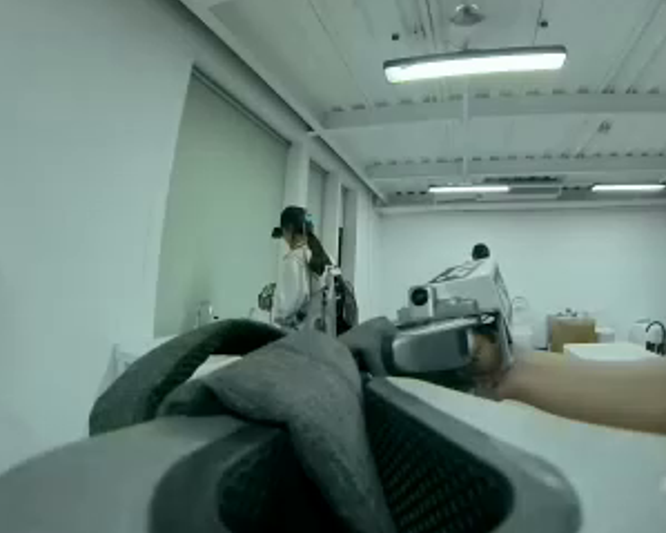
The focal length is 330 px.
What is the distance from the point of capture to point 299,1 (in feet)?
5.886

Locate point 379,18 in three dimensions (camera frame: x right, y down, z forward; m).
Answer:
(0.302, -1.683, 1.905)

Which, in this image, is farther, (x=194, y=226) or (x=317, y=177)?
(x=317, y=177)

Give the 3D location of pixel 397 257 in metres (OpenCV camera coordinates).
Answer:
(0.963, -0.125, 4.953)

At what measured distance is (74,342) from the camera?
1335 mm

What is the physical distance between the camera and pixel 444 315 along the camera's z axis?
0.296m

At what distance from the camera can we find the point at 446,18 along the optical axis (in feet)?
5.994

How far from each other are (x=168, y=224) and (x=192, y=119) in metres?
0.776

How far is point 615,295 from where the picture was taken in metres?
4.091

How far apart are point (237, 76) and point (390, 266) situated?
136.07 inches

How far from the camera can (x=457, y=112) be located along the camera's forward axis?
2.871 m

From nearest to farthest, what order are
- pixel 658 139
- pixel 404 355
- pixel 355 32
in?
pixel 404 355 < pixel 355 32 < pixel 658 139

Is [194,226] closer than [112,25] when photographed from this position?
No

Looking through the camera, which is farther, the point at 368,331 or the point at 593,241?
the point at 593,241

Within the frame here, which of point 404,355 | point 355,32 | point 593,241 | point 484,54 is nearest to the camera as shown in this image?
point 404,355

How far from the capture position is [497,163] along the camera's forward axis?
413.9cm

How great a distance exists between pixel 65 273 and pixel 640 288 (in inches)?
251.33

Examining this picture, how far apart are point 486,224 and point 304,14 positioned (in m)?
3.882

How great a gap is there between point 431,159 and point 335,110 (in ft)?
5.732

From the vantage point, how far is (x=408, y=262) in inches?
192.93

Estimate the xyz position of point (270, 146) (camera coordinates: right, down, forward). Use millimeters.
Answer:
(-627, -1175, 3145)

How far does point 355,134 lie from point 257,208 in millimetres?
1628

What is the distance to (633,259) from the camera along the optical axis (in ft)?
13.102
